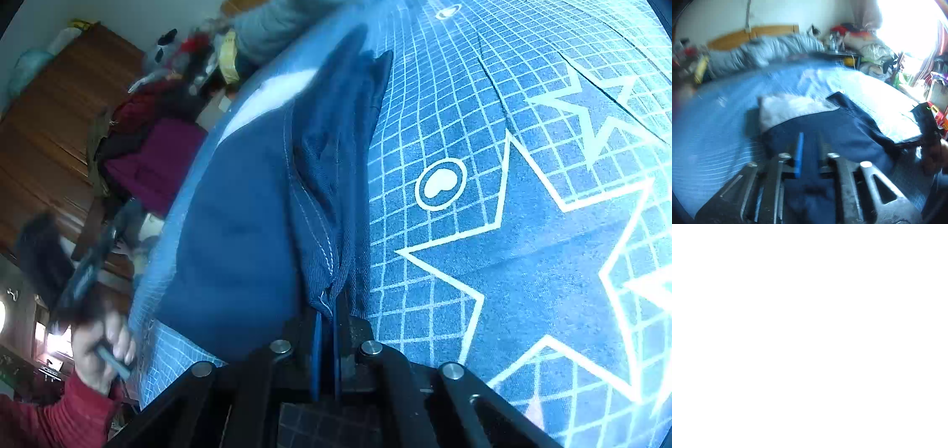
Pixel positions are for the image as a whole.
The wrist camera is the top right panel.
Q: Is pixel (833, 134) nearer to the point the photo was taken from than the grey duvet located at (768, 49)? Answer yes or no.
A: yes
Q: Is pixel (798, 159) nearer to the point the photo was taken from than pixel (777, 84)? Answer yes or no.
A: yes
Q: Is pixel (875, 48) nearer to the point the photo was taken from than pixel (852, 72)? Answer yes or no.
A: no
Q: Is pixel (844, 95) nearer to the point the photo was taken from than pixel (776, 192)? Answer yes or no.
A: no
Q: How far is it from pixel (798, 159) over to the grey duvet located at (768, 49)?
A: 1199 mm
